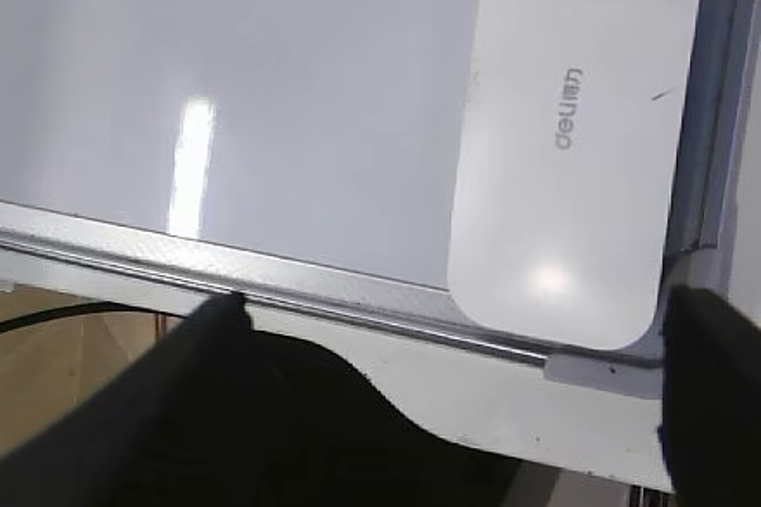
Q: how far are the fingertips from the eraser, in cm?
about 12.6 centimetres
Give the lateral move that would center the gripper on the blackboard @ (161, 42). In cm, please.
left by 10.2 centimetres
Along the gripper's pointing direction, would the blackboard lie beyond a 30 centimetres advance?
no
